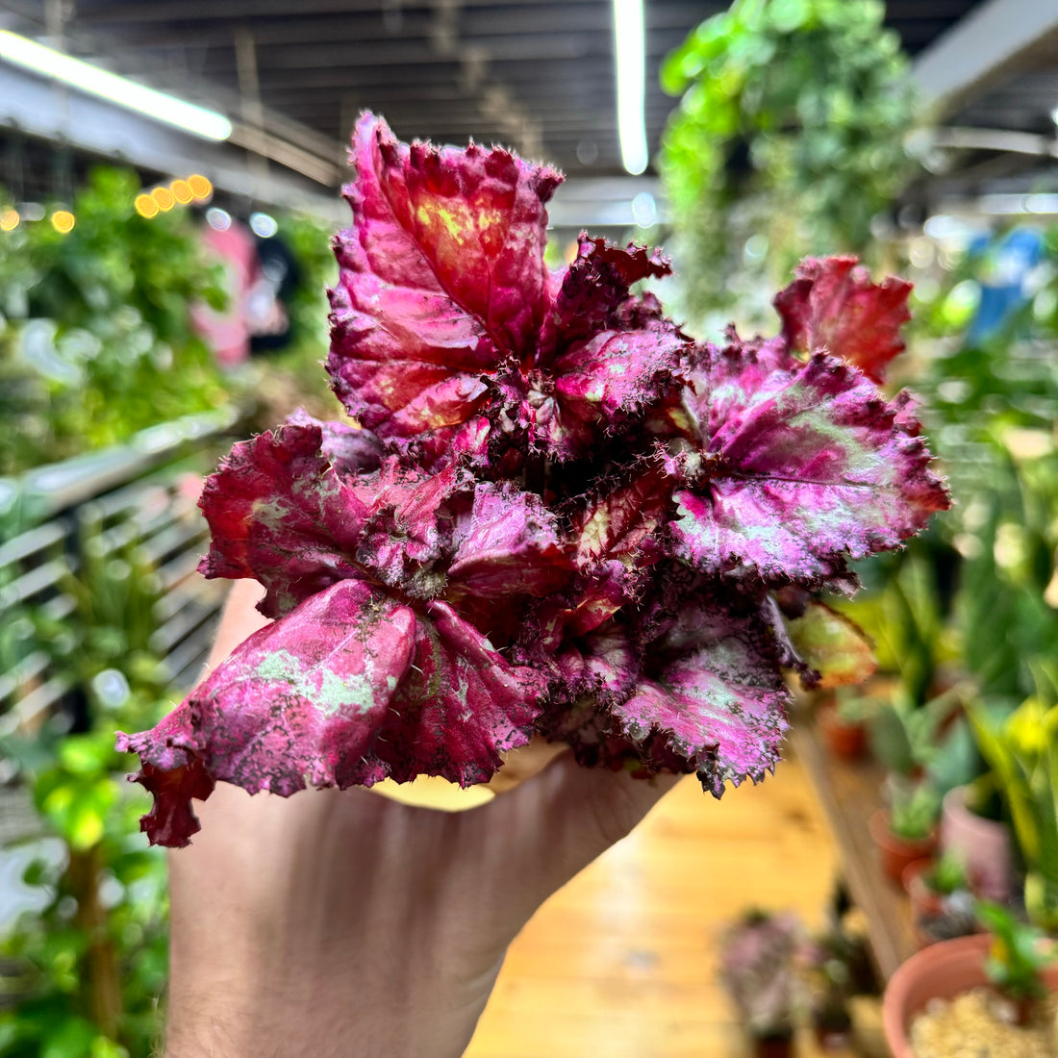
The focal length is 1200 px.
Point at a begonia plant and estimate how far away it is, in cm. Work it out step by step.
Position in the image: (539, 508)
Opposite edges: (119, 737), (900, 342)
Size in the image = sqrt((900 - 119)^2 + (737 - 342)^2) = 875 px
True size: about 20.0 cm
Distance from the camera = focal length * true size / size in the image = 1200 * 20.0 / 875 = 27.4 cm
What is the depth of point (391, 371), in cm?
28.1
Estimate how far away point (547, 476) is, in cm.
27.9
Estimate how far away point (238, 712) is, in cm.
25.6
